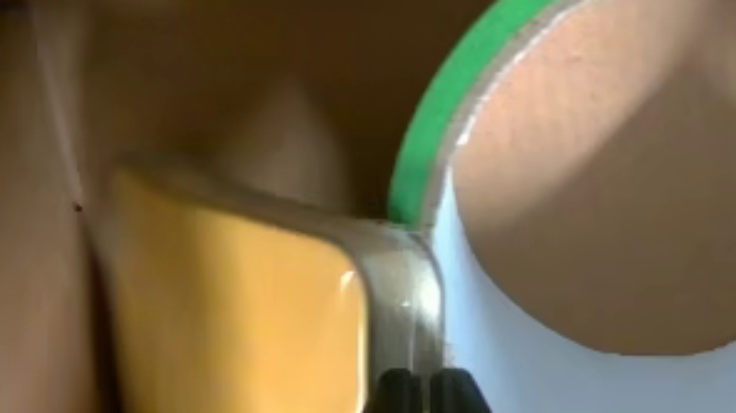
<question>Does pixel 299,347 sit beyond the 24 centimeters mark from the camera? Return a boolean.</question>
<answer>false</answer>
<question>What distance is there between pixel 108,389 and pixel 217,404?</question>
<answer>approx. 5.1 centimeters</answer>
<question>Looking at this photo, what's the depth of pixel 108,389?</question>
<answer>approx. 16.5 centimeters</answer>
<question>In three-dimensional space, how far apart are pixel 548,272 and pixel 615,349?</question>
<answer>approx. 2.0 centimeters</answer>
<question>Tell me the distance between the camera and pixel 615,349.</question>
<answer>approx. 15.4 centimeters</answer>
<question>Tell me the distance from the viewpoint to pixel 217,404.</question>
<answer>approx. 12.3 centimeters</answer>
<question>Pixel 548,272 vs pixel 190,339: how much deeper into the scene is the first?</question>
<answer>approx. 2.5 centimeters</answer>
<question>does pixel 128,381 sit further than 30 centimeters away from the lens
Return a boolean.</question>
<answer>false</answer>
